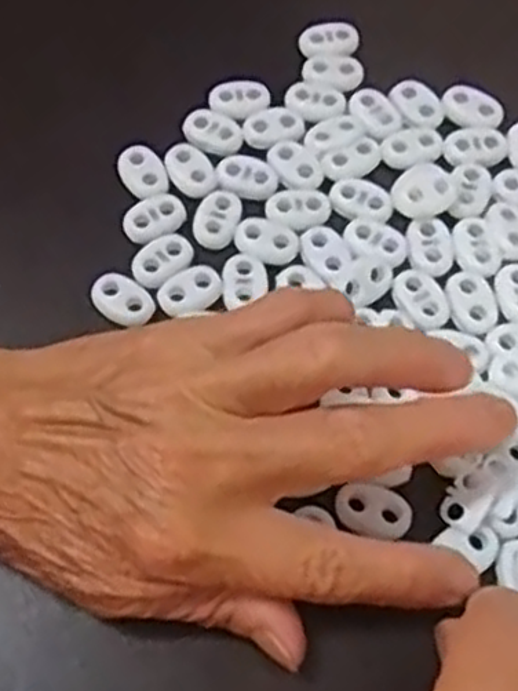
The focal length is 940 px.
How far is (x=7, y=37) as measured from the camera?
49.6 centimetres

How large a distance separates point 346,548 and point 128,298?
0.112m

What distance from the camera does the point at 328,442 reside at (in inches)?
9.41

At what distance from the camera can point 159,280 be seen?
1.034 ft

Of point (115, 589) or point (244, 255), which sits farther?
point (244, 255)

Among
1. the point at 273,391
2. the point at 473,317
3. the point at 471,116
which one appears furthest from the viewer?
the point at 471,116

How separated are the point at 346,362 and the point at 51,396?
8.1 centimetres

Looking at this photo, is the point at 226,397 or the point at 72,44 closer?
the point at 226,397

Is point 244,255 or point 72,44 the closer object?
point 244,255

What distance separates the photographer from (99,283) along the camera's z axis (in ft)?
1.014

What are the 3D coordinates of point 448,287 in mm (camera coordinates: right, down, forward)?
(63, -19, 323)

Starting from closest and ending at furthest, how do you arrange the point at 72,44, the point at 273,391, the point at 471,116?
the point at 273,391 → the point at 471,116 → the point at 72,44

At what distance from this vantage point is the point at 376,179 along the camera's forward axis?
0.347 m

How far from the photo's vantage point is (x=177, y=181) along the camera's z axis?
333 millimetres

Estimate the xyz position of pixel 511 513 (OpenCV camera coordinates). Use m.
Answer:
(0.074, 0.050, 0.287)

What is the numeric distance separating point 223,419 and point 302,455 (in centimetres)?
2.2

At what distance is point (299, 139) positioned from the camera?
0.344m

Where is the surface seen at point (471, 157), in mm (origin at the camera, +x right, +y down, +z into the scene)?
(75, -67, 345)

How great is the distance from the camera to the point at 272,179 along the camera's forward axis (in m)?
0.336

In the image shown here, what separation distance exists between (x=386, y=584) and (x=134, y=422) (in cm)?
8.0

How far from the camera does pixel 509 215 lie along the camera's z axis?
335 millimetres

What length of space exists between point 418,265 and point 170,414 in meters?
0.123

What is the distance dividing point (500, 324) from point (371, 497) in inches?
2.95
